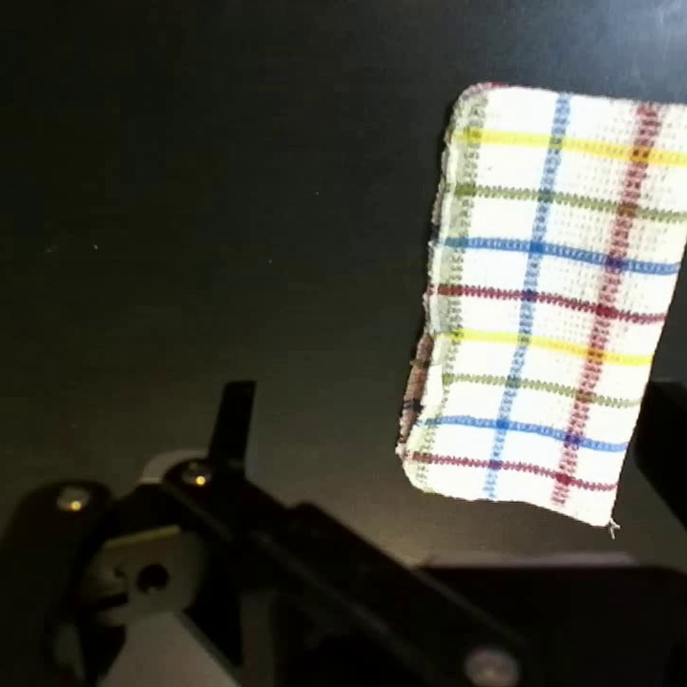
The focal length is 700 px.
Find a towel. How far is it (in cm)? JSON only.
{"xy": [574, 170], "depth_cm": 38.0}
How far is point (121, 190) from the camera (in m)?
0.41
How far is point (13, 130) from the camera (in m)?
0.40
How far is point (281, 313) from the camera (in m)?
0.42
